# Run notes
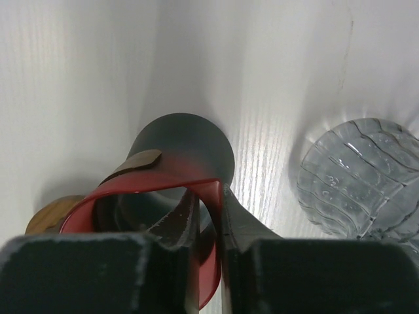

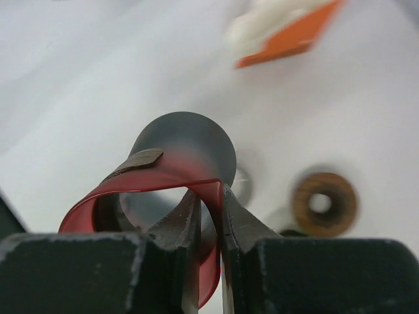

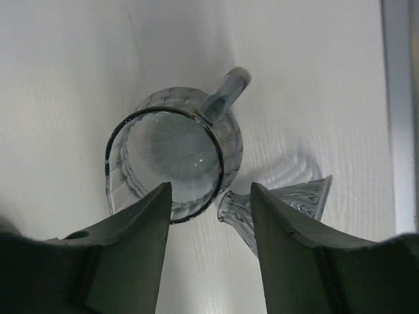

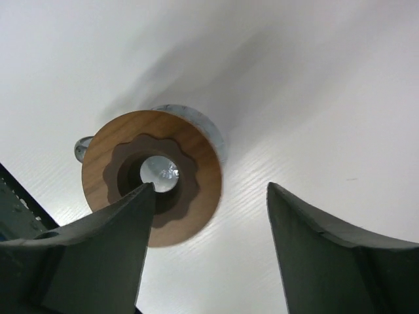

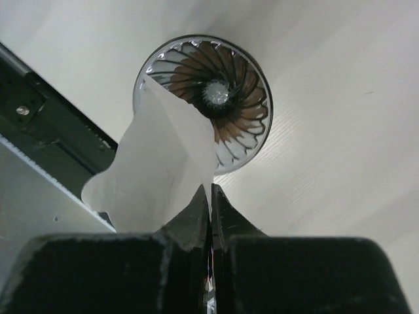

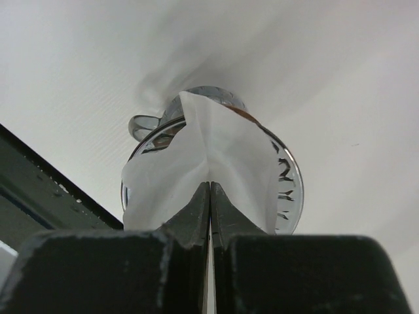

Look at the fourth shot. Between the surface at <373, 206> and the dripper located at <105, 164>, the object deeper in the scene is the surface at <373, 206>.
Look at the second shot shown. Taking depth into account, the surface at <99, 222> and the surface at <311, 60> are 402 mm apart.
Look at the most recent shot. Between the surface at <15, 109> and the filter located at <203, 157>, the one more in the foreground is the filter located at <203, 157>.
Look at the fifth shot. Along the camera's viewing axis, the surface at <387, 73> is 333 mm out.
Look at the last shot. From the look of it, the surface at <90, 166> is 322 mm from the camera.
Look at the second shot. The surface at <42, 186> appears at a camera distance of 404 mm.
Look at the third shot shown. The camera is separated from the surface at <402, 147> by 247 mm.
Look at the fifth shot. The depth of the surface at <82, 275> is 32 mm.
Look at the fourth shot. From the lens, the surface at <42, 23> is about 274 mm away.
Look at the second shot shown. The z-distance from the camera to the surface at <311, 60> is 406 mm.
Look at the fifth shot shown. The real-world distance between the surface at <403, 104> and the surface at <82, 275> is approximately 429 mm.
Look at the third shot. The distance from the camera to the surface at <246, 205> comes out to 235 mm.
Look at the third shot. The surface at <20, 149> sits 260 mm from the camera.
